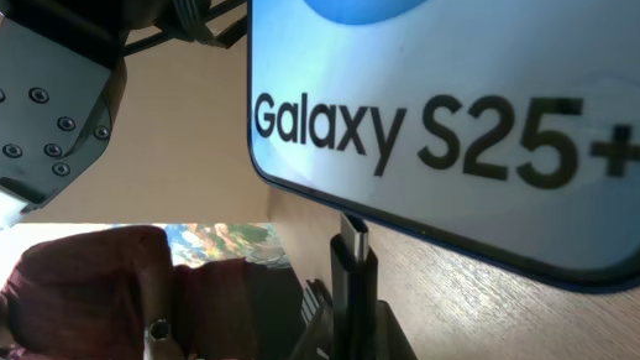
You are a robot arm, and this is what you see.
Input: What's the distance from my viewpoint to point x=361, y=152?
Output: 2.4 inches
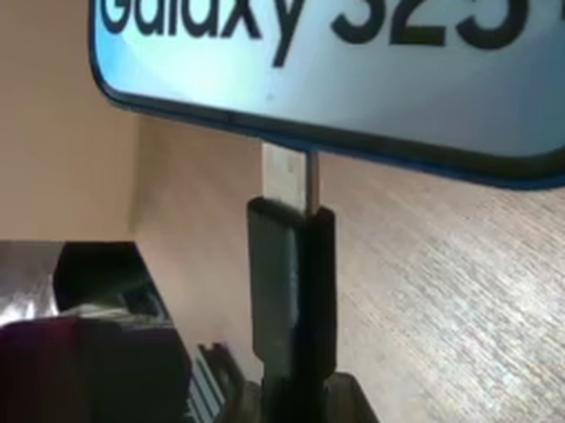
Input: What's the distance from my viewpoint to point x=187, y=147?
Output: 28.2 inches
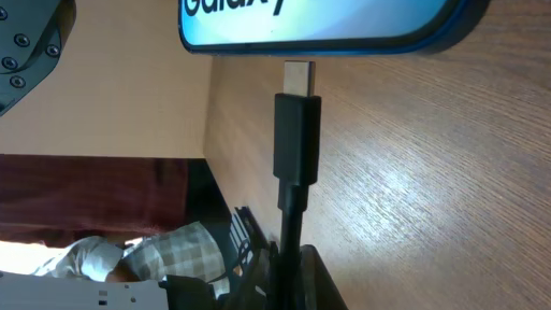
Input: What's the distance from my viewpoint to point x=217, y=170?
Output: 31.2 inches
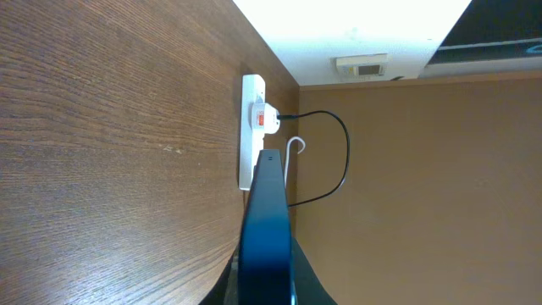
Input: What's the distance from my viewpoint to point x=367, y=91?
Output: 34.0 inches
